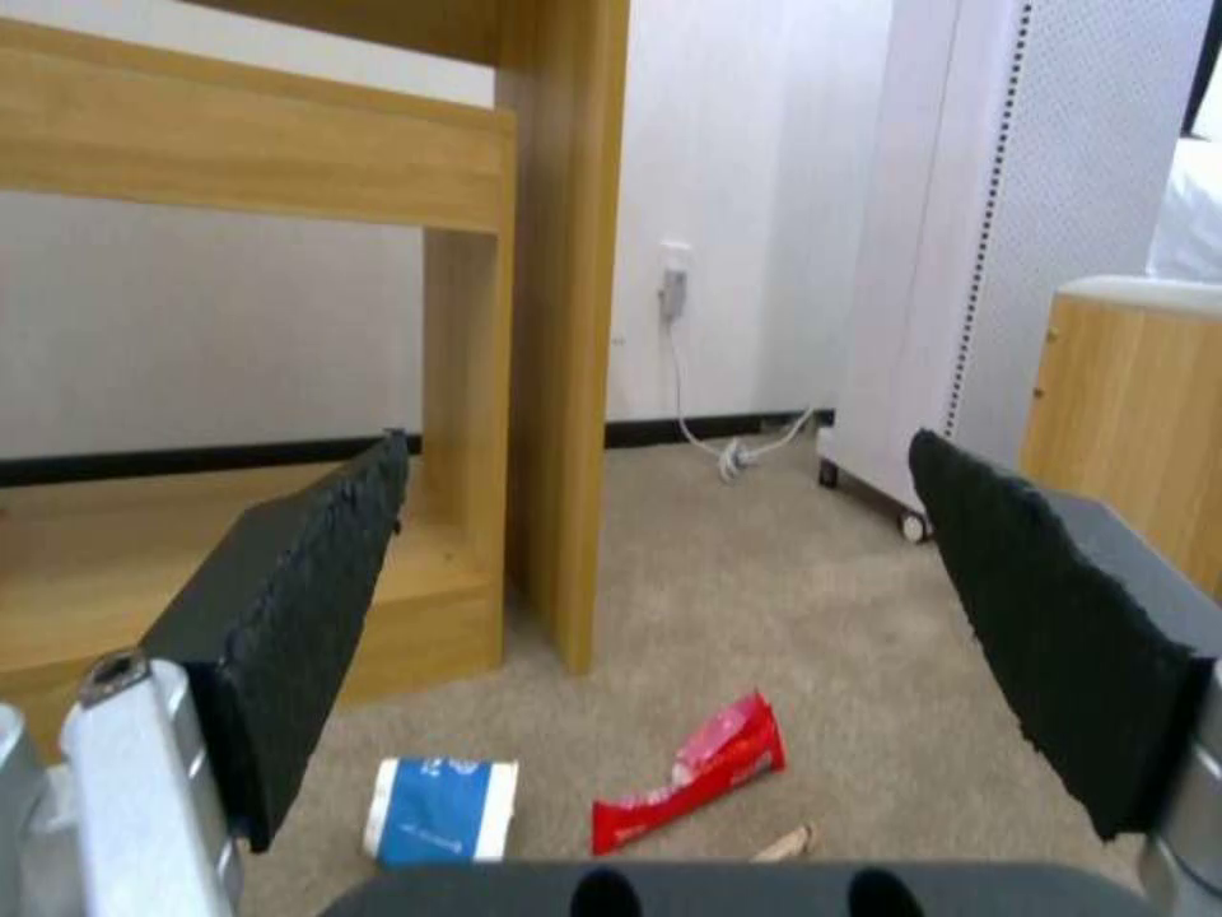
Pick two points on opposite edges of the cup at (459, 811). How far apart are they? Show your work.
Real span ≈ 12.8 cm
Opposite edges: (368, 811), (513, 811)
Apparent span = 513 - 368 = 145 px
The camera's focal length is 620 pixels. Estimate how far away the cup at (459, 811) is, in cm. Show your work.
Distance = focal length · real span / apparent span = 620 · 12.8 / 145 = 54.7 cm
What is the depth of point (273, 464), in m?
1.19
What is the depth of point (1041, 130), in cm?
104.7
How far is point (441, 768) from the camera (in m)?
0.55
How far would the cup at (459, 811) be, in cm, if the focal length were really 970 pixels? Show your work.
Distance = focal length · real span / apparent span = 970 · 12.8 / 145 = 85.6 cm
